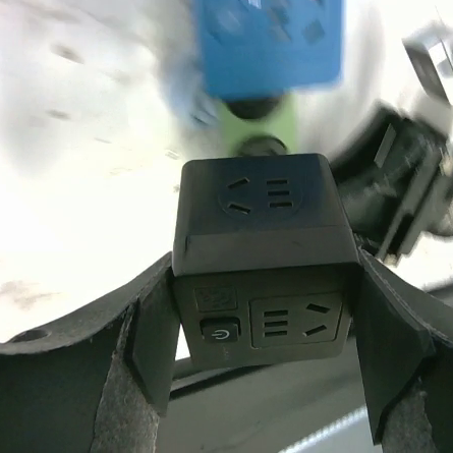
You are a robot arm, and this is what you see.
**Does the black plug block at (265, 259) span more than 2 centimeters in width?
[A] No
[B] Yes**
B

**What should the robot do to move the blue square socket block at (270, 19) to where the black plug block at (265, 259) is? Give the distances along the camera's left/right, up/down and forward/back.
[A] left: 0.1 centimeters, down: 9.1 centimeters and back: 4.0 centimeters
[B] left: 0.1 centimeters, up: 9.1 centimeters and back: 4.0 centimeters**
A

